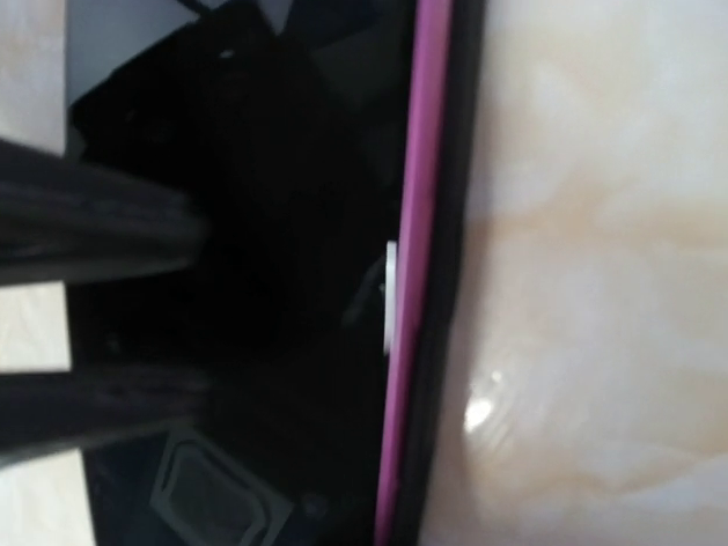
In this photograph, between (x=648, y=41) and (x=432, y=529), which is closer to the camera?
(x=648, y=41)

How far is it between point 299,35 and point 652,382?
0.229 ft

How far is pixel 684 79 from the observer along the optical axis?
0.227 ft

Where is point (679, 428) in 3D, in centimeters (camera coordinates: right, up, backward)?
(4.4, -2.2, -7.5)

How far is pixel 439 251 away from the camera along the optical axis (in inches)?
3.13

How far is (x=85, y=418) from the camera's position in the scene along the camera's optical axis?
0.06 m

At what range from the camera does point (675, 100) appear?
0.07 meters

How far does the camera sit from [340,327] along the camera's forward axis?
85mm

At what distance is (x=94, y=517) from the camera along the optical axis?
12.5 cm

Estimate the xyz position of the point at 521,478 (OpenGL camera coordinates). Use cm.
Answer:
(2.4, -3.2, -8.7)

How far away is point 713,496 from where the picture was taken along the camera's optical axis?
0.242ft

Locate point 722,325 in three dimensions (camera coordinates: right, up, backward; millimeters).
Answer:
(48, -7, -71)

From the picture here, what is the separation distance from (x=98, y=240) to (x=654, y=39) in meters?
0.08

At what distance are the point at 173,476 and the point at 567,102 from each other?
0.319ft

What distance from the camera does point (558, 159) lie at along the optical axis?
0.258ft

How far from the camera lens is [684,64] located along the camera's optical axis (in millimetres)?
69

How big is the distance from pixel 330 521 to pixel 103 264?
0.06m

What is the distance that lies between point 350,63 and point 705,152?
1.92 inches

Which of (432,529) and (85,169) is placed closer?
(85,169)

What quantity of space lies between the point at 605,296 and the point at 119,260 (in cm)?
6.9
